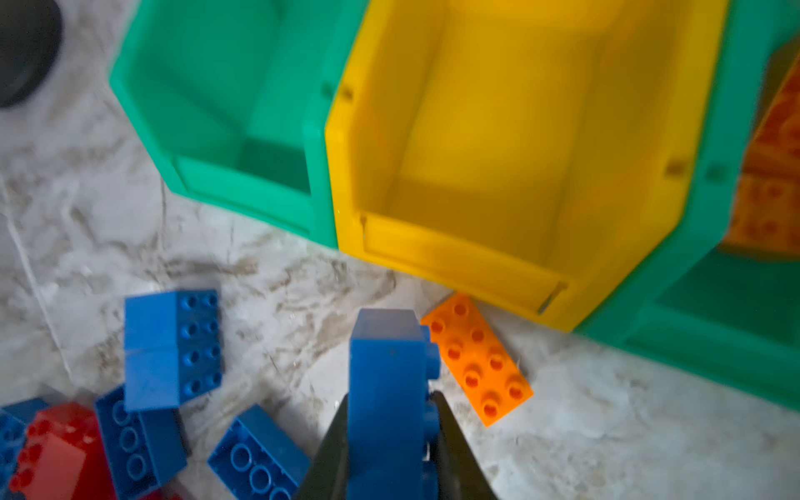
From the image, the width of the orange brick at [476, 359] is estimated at 3.2 centimeters.
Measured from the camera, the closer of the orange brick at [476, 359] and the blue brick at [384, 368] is the blue brick.
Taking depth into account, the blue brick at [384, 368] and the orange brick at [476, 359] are 10.4 centimeters apart.
